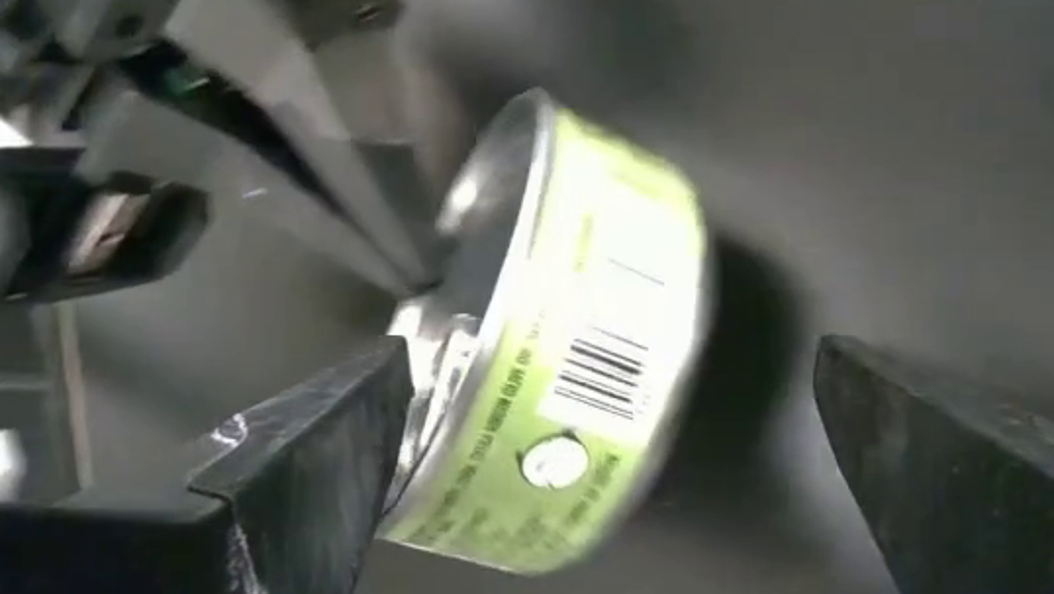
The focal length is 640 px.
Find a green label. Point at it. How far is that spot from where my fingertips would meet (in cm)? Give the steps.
Where the fingertips would meet: pixel (631, 367), depth ≈ 10.9 cm
Green label: pixel (516, 510), depth ≈ 10.8 cm
Forward = object depth - fingertip depth = 10.8 - 10.9 = -0.1 cm
Right of the fingertips ≈ -2.0 cm
Down from the fingertips ≈ 2.4 cm
Straight-line distance = √(forward² + right² + down²) = √((-0.1)² + (-2.0)² + 2.4²) = 3.1 cm
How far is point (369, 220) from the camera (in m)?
0.145
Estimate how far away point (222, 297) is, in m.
0.254
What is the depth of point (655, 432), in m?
0.108
